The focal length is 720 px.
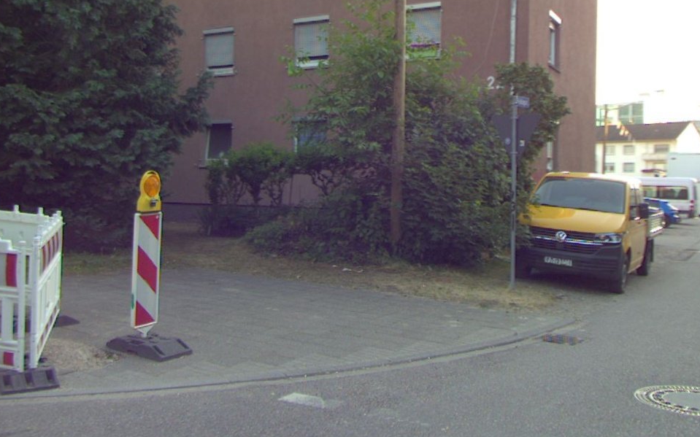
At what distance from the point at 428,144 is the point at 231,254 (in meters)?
4.47

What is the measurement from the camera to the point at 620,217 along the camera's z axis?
40.7 ft

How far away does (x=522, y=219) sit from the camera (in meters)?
12.3

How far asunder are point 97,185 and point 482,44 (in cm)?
1019

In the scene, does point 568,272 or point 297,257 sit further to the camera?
point 297,257

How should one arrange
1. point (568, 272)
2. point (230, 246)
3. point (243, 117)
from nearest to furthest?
1. point (568, 272)
2. point (230, 246)
3. point (243, 117)

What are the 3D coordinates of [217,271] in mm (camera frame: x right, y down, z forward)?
(-2276, 871, 12316)

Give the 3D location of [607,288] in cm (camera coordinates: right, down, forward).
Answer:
(429, 111, 1221)

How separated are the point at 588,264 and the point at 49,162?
33.0 feet

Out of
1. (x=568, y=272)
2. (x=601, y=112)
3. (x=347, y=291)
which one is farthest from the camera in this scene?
(x=601, y=112)

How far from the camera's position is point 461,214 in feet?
39.2

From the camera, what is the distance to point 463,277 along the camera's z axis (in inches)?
492

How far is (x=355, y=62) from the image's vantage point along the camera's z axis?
1265cm

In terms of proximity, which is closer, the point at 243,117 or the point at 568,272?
the point at 568,272

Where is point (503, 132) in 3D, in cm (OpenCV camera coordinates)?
(234, -126, 1100)

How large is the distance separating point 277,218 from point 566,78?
447 inches

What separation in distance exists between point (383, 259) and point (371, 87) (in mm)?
3116

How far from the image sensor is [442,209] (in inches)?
508

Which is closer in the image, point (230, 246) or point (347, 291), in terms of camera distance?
point (347, 291)

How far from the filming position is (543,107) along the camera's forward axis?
1609 cm

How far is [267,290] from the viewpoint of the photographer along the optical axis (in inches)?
422

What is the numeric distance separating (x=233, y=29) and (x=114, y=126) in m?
9.16

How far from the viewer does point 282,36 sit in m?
20.8
